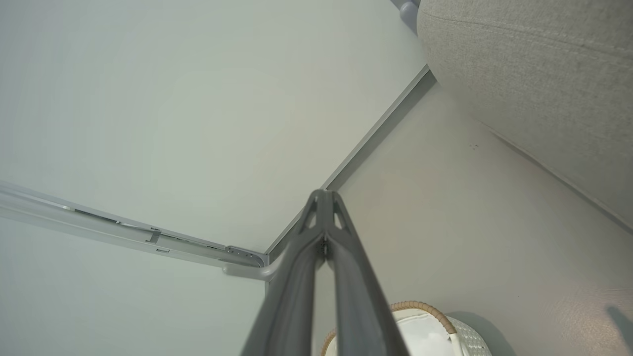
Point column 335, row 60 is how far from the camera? approx. 608 mm
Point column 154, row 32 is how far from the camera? approx. 508 mm
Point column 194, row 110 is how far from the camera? approx. 623 mm
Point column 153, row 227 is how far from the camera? approx. 827 mm
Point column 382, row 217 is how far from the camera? approx. 674 mm
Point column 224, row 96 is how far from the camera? approx. 615 mm
